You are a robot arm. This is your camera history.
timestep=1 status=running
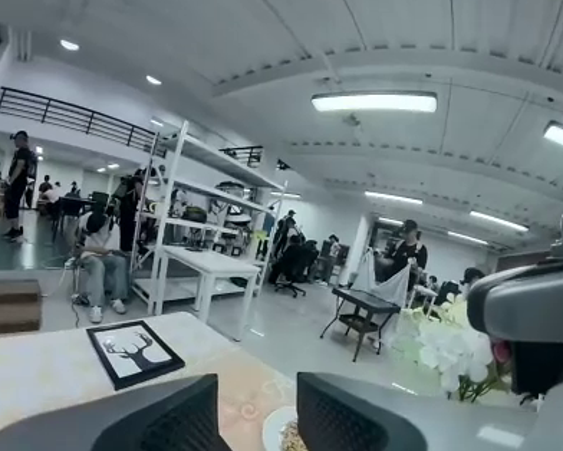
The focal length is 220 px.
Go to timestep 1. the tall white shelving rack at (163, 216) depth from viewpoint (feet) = 6.2
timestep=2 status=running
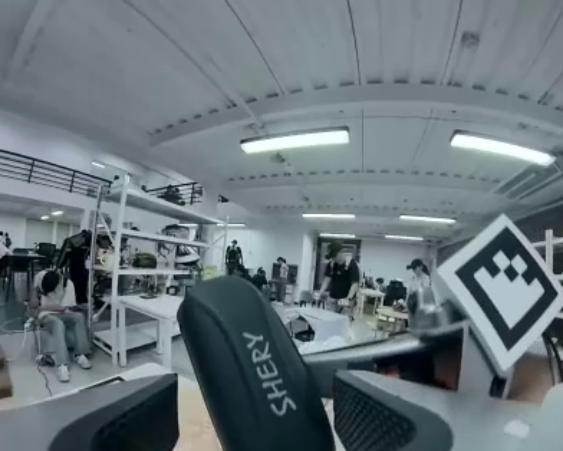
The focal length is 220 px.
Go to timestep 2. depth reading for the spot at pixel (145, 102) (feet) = 6.8
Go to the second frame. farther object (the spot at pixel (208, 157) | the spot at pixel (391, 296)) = spot at pixel (391, 296)
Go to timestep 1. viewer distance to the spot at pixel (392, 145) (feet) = 10.7
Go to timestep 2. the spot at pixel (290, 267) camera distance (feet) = 17.5
